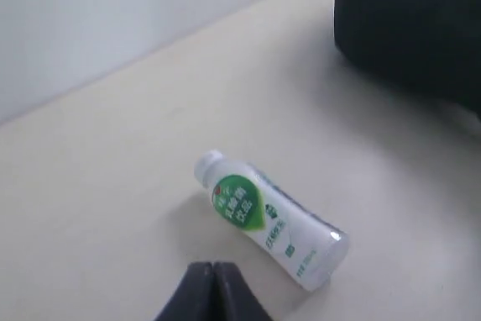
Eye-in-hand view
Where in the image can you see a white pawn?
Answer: I can't find the white pawn in this picture.
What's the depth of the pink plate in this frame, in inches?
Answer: I can't answer that: there isn't a pink plate in the photo.
Where in the image can you see a bottle?
Answer: [269, 218]
